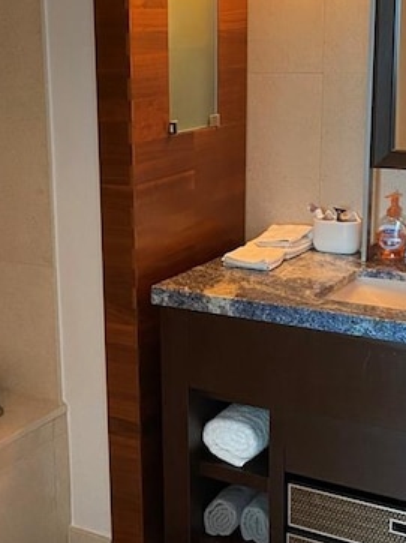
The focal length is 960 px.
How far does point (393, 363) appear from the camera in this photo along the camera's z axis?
204cm

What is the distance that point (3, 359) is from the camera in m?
2.60

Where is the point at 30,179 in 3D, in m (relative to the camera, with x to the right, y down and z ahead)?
(-0.43, -0.23, 2.41)

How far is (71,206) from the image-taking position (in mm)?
2376

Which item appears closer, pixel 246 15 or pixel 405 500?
pixel 405 500

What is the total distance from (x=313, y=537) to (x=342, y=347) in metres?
0.49

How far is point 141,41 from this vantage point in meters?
2.21

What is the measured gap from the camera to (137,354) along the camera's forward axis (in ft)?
7.76

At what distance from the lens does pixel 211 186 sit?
2.56m

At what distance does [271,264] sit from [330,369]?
380mm

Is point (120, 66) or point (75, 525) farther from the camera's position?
point (75, 525)

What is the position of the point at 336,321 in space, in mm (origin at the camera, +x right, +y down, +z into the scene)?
(282, 107, 2072)

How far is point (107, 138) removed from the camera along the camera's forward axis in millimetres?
2262

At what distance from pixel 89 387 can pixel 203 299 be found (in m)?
0.46

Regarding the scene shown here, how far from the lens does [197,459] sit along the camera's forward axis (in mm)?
2392

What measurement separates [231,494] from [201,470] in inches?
5.4

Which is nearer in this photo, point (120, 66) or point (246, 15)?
point (120, 66)

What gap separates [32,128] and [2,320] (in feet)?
1.76

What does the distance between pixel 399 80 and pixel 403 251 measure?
427mm

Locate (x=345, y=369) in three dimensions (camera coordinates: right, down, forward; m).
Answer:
(0.31, 0.21, 2.10)

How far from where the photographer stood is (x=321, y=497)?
222cm
